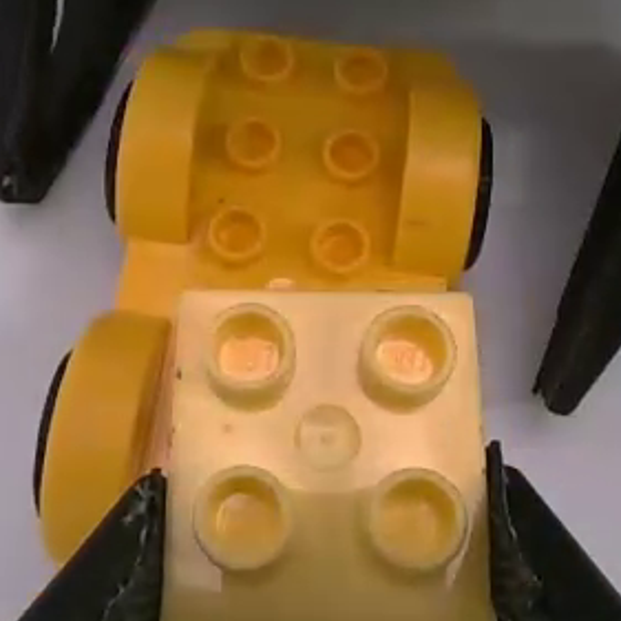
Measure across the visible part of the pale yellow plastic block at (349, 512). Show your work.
True size ≈ 3.2 cm
Endpoints: (169, 512), (485, 512)
Size in pixels = 485 - 169 = 316 px
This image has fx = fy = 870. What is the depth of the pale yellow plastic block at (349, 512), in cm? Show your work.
Distance from the camera = focal length × true size / size in pixels = 870 × 3.2 / 316 = 8.8 cm
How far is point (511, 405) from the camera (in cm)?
14.9
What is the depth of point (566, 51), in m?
0.179
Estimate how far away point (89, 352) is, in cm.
11.9
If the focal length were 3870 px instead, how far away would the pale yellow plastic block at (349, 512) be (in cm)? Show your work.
Distance from the camera = focal length × true size / size in pixels = 3870 × 3.2 / 316 = 39.2 cm
